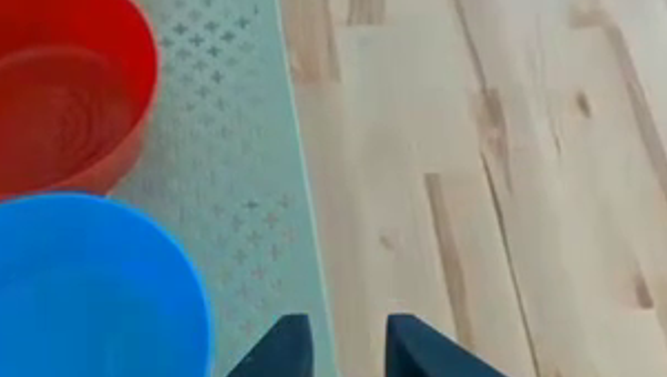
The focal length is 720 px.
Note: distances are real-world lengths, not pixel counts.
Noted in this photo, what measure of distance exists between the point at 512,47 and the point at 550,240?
15.6 cm

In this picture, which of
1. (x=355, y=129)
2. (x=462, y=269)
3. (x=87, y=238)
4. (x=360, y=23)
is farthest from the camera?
(x=360, y=23)

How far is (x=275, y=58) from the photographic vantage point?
1.210 ft

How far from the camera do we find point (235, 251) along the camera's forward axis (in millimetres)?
321

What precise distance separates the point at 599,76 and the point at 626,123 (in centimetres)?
4.2

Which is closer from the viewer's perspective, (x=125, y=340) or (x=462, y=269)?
(x=125, y=340)

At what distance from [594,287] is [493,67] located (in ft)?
0.581

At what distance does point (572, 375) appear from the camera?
0.446 metres

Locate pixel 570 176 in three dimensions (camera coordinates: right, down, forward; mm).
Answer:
(163, -8, 509)

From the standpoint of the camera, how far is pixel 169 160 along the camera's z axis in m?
0.339

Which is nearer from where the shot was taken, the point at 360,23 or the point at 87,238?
the point at 87,238

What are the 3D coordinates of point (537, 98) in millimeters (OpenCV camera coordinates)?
(147, -64, 537)

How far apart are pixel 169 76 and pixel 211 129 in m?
0.038

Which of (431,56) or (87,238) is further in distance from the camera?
(431,56)

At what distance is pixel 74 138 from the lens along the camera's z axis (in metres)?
0.333

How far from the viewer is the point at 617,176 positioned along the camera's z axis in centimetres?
51.2

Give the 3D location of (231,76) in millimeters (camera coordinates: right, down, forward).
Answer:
(-51, -55, 362)

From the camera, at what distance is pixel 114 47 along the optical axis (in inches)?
13.17

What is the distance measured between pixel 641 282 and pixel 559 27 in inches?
8.12

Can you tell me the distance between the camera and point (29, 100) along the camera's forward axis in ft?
1.114

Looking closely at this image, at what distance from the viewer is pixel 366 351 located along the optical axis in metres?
0.442

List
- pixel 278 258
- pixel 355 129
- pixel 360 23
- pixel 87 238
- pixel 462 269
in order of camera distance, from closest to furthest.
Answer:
pixel 87 238
pixel 278 258
pixel 462 269
pixel 355 129
pixel 360 23

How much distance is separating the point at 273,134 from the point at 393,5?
10.04 inches
